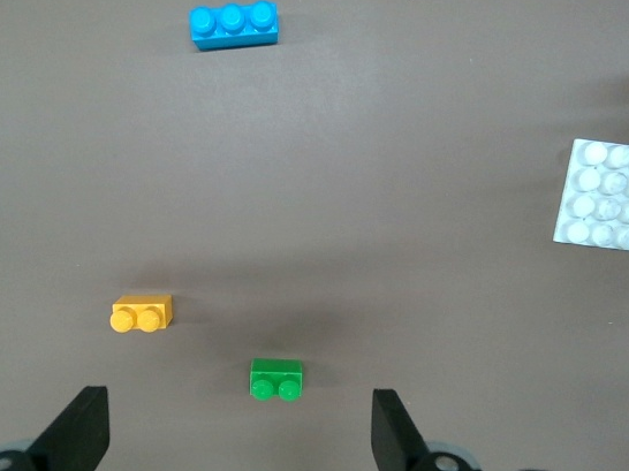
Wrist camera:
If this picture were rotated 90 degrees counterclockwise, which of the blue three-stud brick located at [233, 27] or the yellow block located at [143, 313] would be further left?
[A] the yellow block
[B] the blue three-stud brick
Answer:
B
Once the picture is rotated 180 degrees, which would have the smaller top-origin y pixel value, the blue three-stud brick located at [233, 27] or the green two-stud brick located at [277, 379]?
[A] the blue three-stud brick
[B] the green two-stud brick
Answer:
B
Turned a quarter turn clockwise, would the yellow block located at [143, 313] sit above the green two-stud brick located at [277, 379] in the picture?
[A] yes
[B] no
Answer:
A
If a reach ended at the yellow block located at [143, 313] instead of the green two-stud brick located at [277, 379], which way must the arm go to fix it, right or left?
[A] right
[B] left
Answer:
A
